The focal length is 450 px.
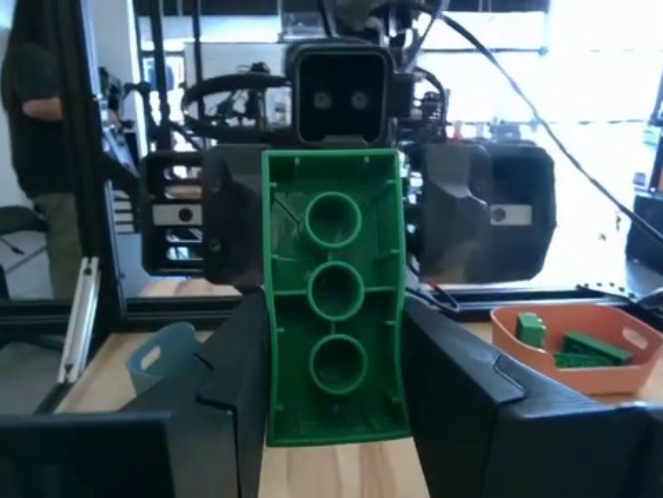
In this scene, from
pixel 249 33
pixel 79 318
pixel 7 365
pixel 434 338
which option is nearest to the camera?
pixel 434 338

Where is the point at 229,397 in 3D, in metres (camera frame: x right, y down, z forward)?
(-0.014, 0.021, 0.062)

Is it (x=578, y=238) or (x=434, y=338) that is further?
(x=578, y=238)

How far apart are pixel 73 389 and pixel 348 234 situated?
471 mm

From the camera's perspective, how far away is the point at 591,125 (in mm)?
3846

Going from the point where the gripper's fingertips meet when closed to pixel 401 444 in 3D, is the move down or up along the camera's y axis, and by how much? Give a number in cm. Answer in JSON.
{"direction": "down", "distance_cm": 15.4}

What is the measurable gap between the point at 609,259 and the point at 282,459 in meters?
3.431

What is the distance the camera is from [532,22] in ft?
12.356

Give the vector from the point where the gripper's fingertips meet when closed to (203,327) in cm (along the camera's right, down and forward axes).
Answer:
(-17.1, 8.5, 47.3)

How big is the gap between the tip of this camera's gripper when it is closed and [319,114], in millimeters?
133

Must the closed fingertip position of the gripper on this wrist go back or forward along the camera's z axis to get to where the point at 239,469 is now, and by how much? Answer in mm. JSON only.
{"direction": "back", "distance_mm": 42}

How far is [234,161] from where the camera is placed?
17.5 cm

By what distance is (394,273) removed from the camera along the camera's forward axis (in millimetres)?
103

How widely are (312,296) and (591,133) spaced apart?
14.606 ft

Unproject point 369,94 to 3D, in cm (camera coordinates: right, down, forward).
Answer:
(1.7, -7.2, 21.2)

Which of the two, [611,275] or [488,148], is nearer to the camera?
[488,148]

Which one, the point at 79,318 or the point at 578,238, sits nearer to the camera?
the point at 79,318

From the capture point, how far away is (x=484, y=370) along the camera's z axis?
72mm

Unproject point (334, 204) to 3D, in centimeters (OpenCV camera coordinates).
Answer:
(0.1, -1.0, 10.4)

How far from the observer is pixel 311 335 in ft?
0.327

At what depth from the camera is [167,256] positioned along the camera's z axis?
204mm

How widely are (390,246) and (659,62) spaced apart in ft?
14.868

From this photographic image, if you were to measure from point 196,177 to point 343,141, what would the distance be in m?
0.069

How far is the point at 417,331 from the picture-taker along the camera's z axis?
3.50 inches

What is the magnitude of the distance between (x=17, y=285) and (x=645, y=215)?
3.922m

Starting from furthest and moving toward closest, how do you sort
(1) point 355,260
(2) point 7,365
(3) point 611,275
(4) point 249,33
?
(4) point 249,33, (3) point 611,275, (2) point 7,365, (1) point 355,260

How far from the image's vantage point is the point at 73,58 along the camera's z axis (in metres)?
0.477
